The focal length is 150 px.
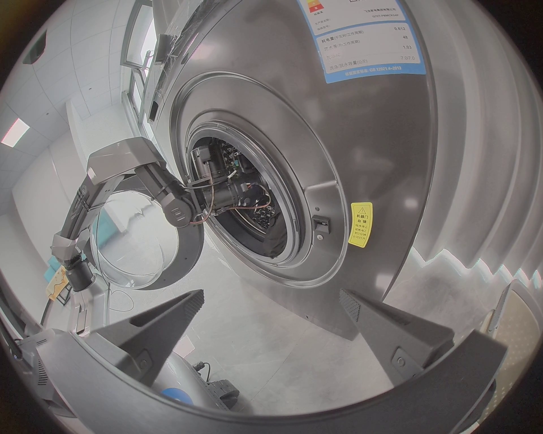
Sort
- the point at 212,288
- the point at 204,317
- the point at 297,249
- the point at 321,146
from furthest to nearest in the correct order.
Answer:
the point at 212,288 → the point at 204,317 → the point at 297,249 → the point at 321,146

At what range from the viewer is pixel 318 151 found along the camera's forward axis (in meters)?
0.116

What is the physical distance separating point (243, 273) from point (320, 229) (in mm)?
499

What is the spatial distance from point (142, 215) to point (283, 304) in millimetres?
533

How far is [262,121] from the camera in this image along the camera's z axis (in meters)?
0.136

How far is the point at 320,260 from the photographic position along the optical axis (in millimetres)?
208

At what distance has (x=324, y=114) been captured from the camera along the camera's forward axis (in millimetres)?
92

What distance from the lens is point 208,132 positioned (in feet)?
0.641

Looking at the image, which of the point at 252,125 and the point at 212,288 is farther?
the point at 212,288

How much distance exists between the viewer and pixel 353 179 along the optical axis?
0.109 metres

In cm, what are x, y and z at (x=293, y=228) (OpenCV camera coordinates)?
(3.0, 1.6, 20.2)

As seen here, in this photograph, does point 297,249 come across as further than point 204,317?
No

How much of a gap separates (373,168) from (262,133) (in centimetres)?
11.5

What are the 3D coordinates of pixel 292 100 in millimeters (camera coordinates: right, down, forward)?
(17, -95, 99)

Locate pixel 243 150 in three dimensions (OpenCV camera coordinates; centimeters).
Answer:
(-3.5, -8.3, 17.1)

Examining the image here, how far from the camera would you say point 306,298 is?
31.8 cm

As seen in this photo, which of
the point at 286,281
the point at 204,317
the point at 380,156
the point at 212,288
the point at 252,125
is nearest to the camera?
the point at 380,156

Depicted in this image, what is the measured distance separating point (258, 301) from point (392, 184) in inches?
24.94

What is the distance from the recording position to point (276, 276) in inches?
14.44

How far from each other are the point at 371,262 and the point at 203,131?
295 mm

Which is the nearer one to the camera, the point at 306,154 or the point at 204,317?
the point at 306,154

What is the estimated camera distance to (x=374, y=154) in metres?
0.087

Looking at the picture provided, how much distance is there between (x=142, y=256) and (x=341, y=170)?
19.75 inches
